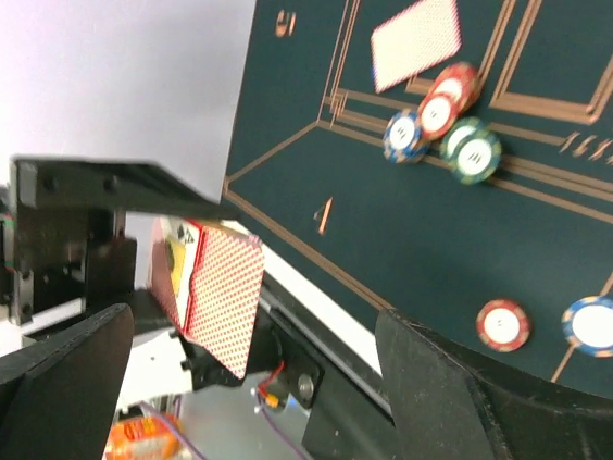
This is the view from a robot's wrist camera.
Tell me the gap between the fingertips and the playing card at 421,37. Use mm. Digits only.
367
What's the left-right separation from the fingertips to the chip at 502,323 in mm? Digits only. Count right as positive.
193
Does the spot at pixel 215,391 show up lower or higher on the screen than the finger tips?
lower
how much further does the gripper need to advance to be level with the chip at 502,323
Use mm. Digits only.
96
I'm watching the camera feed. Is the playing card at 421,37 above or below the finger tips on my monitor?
above
